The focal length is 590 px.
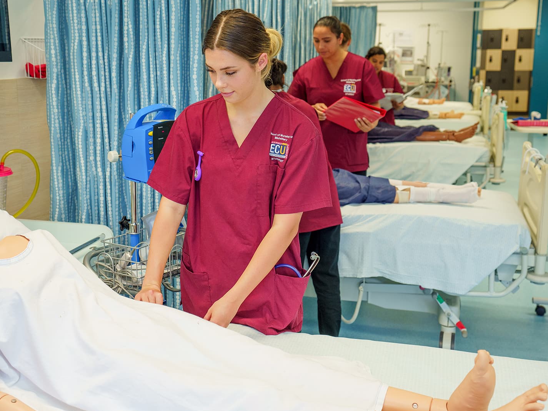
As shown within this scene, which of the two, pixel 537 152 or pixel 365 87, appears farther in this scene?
pixel 365 87

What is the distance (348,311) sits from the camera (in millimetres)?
3354

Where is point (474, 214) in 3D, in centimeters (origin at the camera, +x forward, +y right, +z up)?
(274, 91, -4)

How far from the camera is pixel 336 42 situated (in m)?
3.22

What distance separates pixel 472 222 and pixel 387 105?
1737mm

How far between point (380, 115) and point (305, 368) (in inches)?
83.8

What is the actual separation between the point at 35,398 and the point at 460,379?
3.55 ft

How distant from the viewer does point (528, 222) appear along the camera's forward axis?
275 cm

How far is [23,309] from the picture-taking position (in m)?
1.34

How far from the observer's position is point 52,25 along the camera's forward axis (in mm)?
2491

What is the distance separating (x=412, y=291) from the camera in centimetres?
278

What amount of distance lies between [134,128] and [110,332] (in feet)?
2.70

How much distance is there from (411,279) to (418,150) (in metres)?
2.19

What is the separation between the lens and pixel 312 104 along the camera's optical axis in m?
3.55

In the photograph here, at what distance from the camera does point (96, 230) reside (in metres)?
2.24

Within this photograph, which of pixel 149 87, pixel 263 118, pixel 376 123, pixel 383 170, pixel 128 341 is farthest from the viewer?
pixel 383 170

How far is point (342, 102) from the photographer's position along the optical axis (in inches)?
127

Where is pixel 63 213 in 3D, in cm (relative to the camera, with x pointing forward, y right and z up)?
(273, -100, -4)

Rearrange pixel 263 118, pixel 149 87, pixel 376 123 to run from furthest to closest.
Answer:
pixel 376 123 > pixel 149 87 > pixel 263 118

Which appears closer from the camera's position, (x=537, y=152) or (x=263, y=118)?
(x=263, y=118)

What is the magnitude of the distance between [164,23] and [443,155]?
2.89 m

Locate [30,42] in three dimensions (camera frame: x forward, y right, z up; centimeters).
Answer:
(268, -114, 76)
